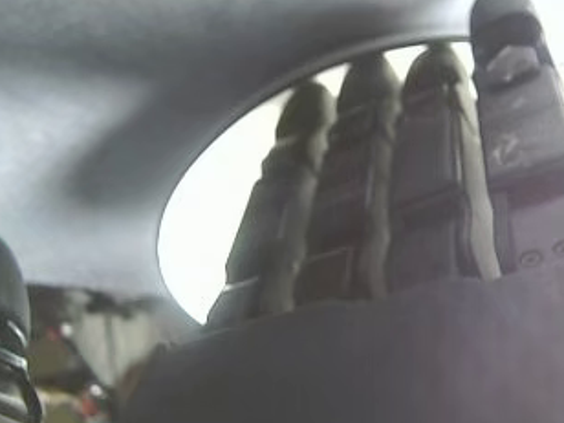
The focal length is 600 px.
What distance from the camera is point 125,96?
192mm

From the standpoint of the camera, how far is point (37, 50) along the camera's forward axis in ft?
0.501

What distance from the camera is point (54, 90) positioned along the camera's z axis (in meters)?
0.176

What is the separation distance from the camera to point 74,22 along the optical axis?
0.145 meters
